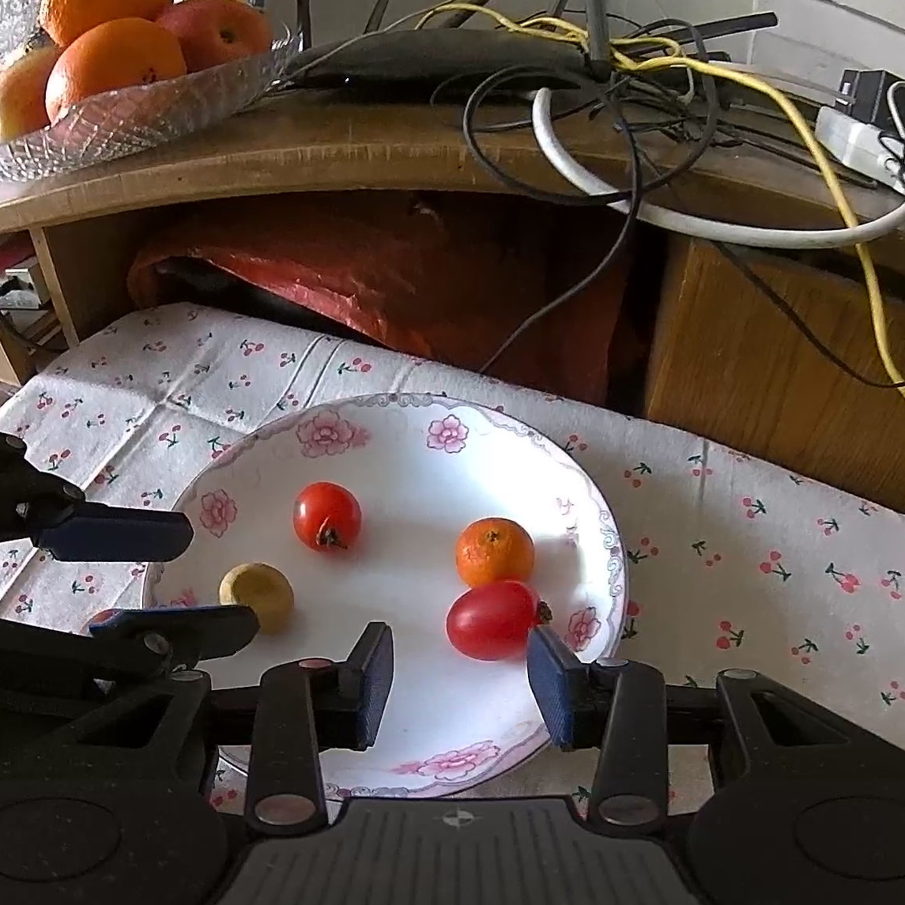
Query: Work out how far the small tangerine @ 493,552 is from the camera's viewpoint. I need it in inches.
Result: Depth: 8.6 inches.
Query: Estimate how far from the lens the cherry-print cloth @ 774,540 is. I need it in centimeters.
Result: It's roughly 24.4 centimeters from the lens.
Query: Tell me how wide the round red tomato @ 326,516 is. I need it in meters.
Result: roughly 0.029 meters
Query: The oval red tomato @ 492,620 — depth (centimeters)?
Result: 19.6 centimeters or so.
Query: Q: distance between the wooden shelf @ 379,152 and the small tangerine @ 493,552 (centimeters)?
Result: Estimated: 17.4 centimeters.
